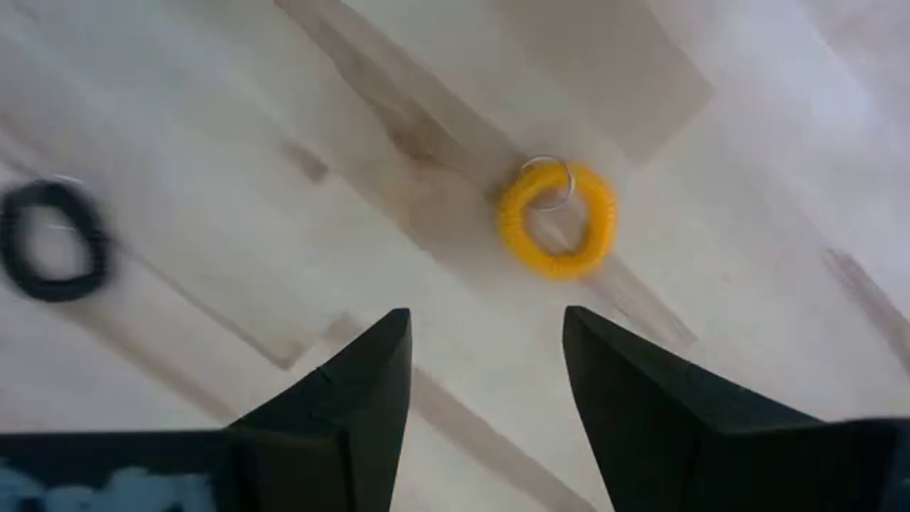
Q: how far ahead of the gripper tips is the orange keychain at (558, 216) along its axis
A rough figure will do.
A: 10 cm
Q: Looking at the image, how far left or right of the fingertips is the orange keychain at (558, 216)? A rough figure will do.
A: right by 3 cm
